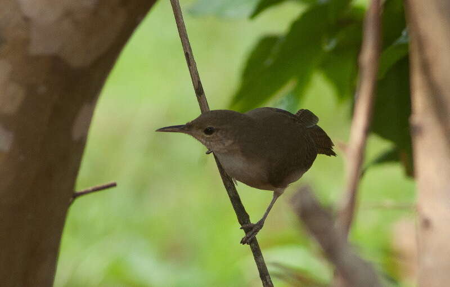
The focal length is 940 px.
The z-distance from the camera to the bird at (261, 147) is 0.53 m.
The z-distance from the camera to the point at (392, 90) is 0.60 m.
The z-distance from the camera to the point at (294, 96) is 0.60 m.
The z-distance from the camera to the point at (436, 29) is 0.48 m.
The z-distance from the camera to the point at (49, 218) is 0.50 m.
